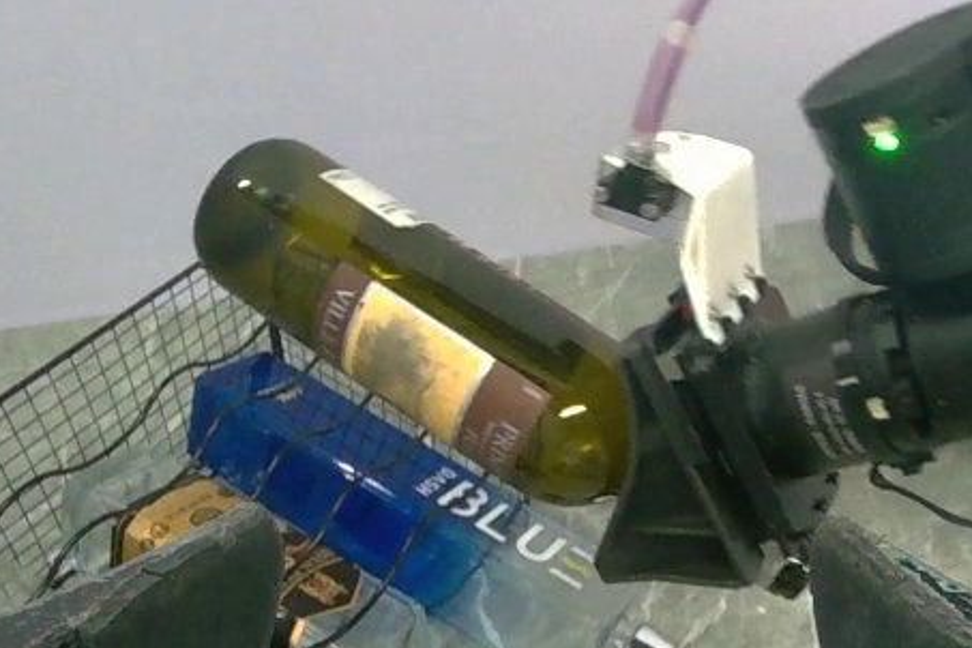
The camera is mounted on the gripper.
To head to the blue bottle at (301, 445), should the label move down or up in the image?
down
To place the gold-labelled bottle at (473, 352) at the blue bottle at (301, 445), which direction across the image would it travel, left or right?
left
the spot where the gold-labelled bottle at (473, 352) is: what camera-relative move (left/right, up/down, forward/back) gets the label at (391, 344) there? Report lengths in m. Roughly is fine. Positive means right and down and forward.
[+0.03, +0.00, -0.01]
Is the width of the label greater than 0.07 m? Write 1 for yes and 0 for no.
0
